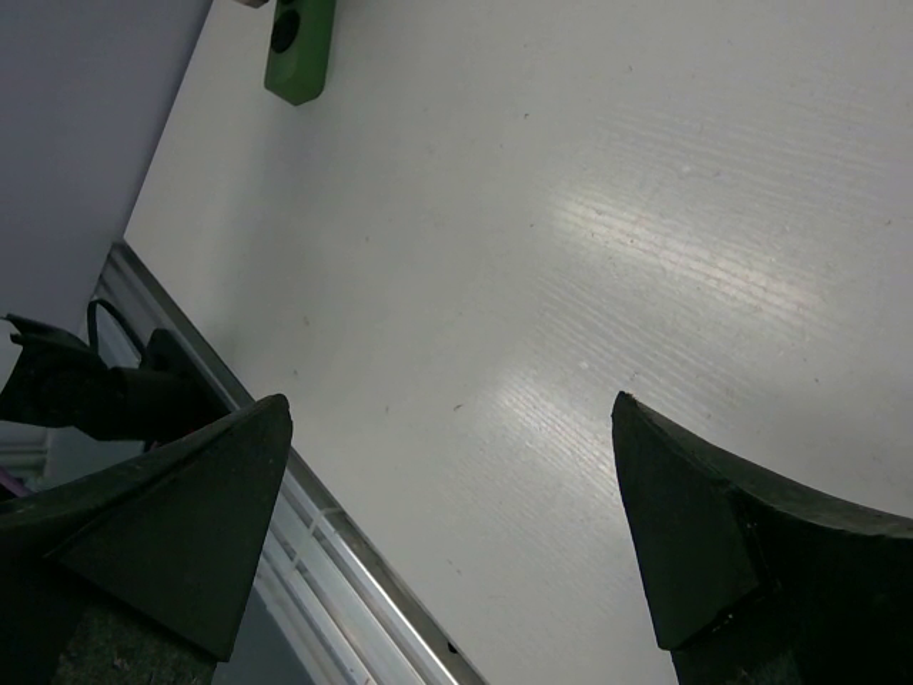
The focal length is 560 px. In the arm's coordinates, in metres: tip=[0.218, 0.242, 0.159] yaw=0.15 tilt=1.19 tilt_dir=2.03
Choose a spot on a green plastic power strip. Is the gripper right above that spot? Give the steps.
Green plastic power strip: at (303, 24)
Where the gripper would land: (651, 431)
Offset right in the picture ~ -0.248 m
Offset up in the picture ~ 0.329 m
Picture right, in the arm's axes = (cos(yaw), sin(yaw)) = (cos(0.15), sin(0.15)) = (0.989, 0.149)
Picture up, in the arm's axes = (-sin(yaw), cos(yaw)) = (-0.149, 0.989)
Move = offset right * picture right + offset up * picture up = -0.248 * (0.989, 0.149) + 0.329 * (-0.149, 0.989) = (-0.294, 0.288) m
Target = tip + move = (0.218, 0.242) + (-0.294, 0.288) = (-0.076, 0.530) m
Distance to move = sqrt((-0.294)**2 + 0.288**2) = 0.412 m
Lined up (within 0.02 m)? 0.412 >= 0.02, so no
